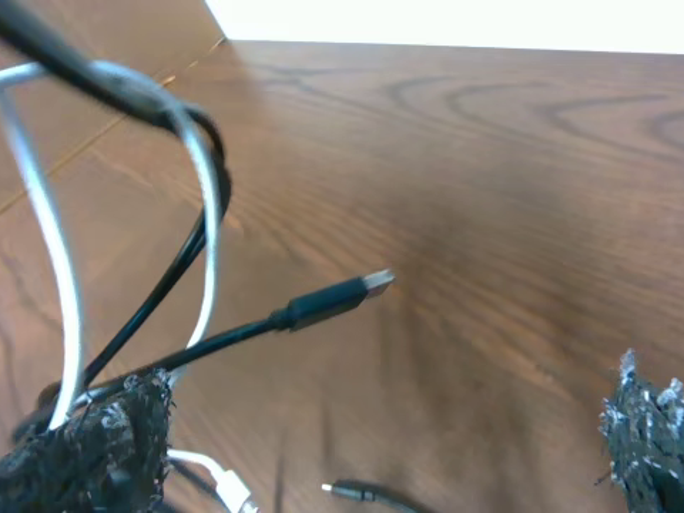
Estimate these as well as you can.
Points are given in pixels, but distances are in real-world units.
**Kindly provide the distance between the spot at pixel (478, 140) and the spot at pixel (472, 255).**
The estimated distance from the spot at pixel (472, 255) to the spot at pixel (478, 140) is 5.5in.

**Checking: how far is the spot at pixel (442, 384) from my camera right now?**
Along the camera's viewing axis, the spot at pixel (442, 384) is 11.5in out.

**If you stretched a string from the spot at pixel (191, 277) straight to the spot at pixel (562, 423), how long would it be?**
The spot at pixel (562, 423) lies at a distance from the spot at pixel (191, 277) of about 14.1in.

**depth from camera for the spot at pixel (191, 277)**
The spot at pixel (191, 277) has a depth from the camera of 18.5in.

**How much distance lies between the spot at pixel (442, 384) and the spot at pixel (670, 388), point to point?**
distance from the spot at pixel (442, 384) to the spot at pixel (670, 388) is roughly 4.9in

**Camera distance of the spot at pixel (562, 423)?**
Seen from the camera, the spot at pixel (562, 423) lies at a depth of 9.8in.

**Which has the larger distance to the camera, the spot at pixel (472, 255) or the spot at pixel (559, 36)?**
Out of the spot at pixel (472, 255) and the spot at pixel (559, 36), the one further from the camera is the spot at pixel (559, 36).

